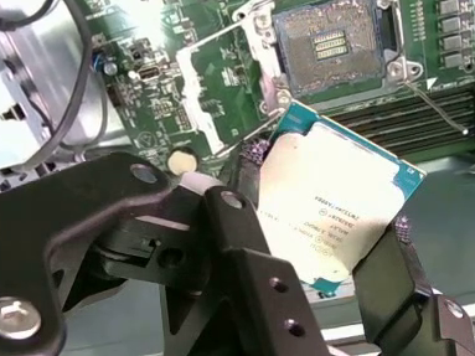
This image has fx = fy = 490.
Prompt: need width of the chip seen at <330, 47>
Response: Around 59 millimetres.

